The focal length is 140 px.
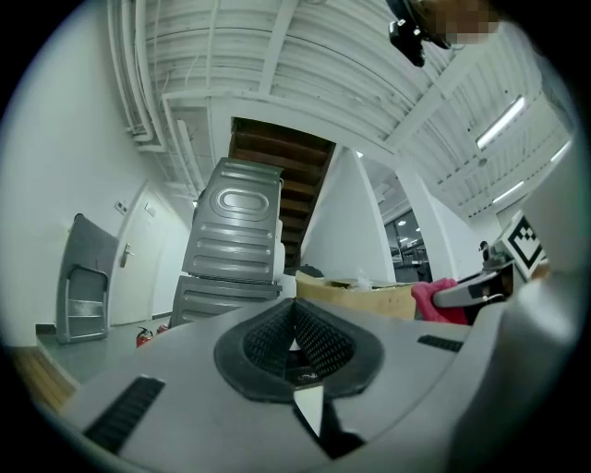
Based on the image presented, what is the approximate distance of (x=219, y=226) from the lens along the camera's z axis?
711mm

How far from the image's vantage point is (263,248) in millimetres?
744

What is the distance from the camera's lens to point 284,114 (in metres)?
1.157

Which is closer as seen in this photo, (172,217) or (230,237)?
(230,237)

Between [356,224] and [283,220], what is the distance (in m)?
1.147

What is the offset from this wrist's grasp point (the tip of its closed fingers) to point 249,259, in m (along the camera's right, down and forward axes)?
(-0.234, 0.089, 0.589)

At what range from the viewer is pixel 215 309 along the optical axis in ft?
1.819

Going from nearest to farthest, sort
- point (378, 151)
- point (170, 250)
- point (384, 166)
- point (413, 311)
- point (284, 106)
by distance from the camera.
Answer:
point (413, 311), point (284, 106), point (378, 151), point (384, 166), point (170, 250)

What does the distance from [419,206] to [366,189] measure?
2.810ft

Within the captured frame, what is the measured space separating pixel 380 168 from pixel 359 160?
2.217ft

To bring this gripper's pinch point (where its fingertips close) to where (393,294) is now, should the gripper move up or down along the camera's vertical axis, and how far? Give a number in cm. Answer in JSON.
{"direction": "down", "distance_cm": 23.8}

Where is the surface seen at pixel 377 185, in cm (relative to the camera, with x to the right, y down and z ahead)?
(144.7, -80.7, 212.5)

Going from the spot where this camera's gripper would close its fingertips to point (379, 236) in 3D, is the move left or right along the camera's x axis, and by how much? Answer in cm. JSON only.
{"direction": "right", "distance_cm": 68.5}

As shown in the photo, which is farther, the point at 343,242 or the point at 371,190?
the point at 343,242

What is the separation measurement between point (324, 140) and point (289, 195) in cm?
87.9

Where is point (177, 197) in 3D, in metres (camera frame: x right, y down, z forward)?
(-2.265, -0.681, 2.228)

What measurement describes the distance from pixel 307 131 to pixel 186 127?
1.410 meters

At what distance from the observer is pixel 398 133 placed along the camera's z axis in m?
1.342

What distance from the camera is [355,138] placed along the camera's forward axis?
1.370 m

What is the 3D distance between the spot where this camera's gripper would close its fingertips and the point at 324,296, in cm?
55.5

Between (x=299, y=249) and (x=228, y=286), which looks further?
(x=299, y=249)

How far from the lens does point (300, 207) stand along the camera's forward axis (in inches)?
80.07

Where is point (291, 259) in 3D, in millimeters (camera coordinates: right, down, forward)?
(-39, 533, 2683)

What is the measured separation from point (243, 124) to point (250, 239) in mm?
1550

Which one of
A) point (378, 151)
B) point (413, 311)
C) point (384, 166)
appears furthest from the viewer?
point (384, 166)

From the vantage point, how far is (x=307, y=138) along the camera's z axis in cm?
157.8

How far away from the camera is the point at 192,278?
0.574m
